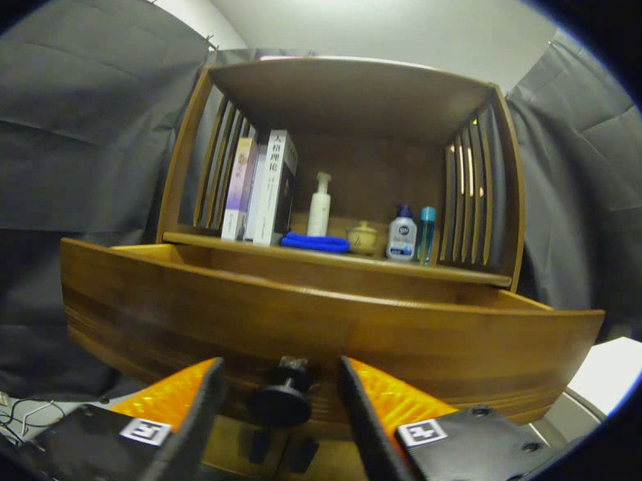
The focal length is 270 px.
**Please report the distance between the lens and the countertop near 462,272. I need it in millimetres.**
344 millimetres

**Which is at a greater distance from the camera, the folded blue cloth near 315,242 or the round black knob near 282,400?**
The folded blue cloth

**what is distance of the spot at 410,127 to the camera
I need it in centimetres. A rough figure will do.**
60 centimetres

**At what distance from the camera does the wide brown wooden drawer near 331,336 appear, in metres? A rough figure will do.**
0.14 metres

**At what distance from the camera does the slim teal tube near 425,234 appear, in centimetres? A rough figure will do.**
58 centimetres

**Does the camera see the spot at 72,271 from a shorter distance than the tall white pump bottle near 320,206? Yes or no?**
Yes

